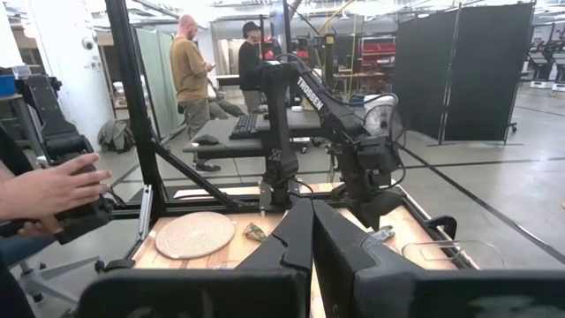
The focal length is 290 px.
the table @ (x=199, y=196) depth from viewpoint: 0.90 m.
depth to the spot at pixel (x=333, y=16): 5.06 m.
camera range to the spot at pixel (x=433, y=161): 3.40 m.
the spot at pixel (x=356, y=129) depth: 0.58 m.
